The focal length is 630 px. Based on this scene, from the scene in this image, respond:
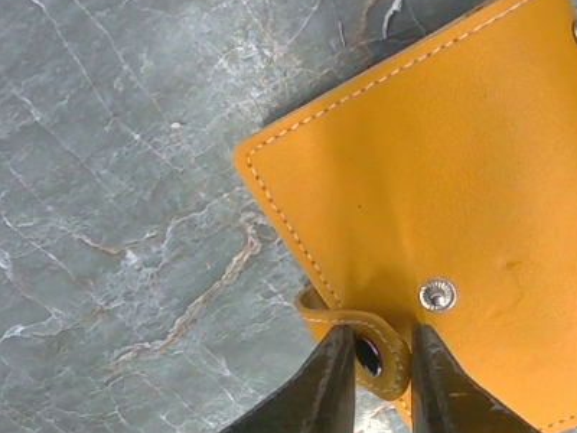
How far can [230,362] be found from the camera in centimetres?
18.1

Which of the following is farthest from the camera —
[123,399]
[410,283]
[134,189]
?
[123,399]

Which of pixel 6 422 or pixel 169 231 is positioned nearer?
pixel 169 231

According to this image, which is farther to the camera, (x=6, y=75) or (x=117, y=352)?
(x=117, y=352)

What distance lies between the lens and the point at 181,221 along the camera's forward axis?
0.549 ft

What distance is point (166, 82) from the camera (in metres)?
0.155

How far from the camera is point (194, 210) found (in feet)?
0.544

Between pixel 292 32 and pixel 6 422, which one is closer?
pixel 292 32

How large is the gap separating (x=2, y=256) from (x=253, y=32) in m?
0.091

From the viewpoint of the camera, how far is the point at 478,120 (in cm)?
12.9

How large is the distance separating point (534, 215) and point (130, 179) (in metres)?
0.099

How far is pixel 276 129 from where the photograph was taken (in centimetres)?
14.1

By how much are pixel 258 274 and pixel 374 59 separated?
0.063 meters

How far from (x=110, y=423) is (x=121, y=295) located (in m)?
0.045

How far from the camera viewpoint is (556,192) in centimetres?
13.0

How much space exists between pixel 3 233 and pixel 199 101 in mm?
66

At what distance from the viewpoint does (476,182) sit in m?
0.132

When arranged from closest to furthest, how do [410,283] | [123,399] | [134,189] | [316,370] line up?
[316,370] → [410,283] → [134,189] → [123,399]

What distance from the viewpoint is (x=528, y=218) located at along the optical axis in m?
0.132

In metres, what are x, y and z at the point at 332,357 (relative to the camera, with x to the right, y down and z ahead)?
(0.009, 0.028, 0.121)

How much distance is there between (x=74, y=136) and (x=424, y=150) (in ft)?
0.283

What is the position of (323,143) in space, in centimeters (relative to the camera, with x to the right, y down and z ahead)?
(0.8, -1.6, 13.8)

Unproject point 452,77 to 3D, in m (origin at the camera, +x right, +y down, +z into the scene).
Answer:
(0.034, -0.029, 0.128)
